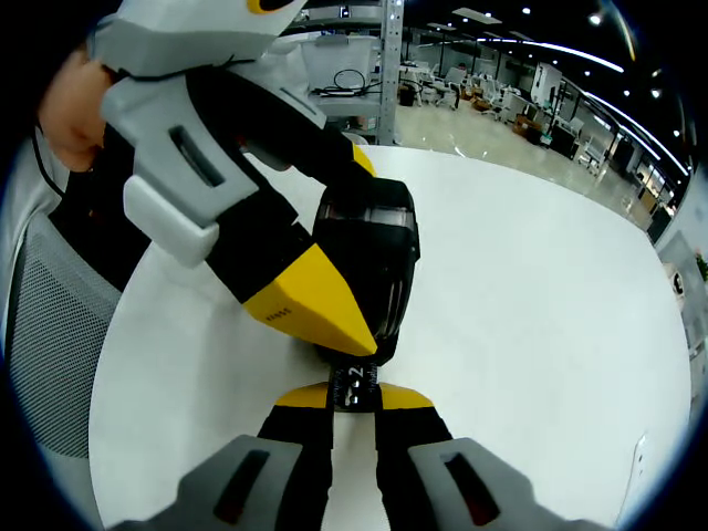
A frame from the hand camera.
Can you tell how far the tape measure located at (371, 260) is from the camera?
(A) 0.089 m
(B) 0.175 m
A
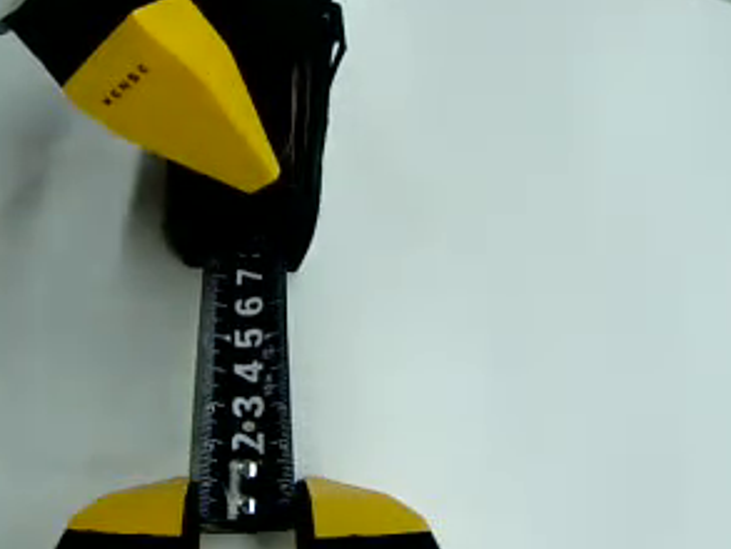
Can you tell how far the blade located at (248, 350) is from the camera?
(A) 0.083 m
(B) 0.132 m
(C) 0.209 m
B
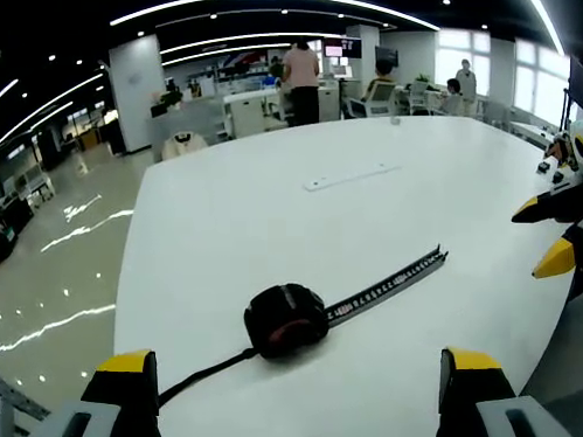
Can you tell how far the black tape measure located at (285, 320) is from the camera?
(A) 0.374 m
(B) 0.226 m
B
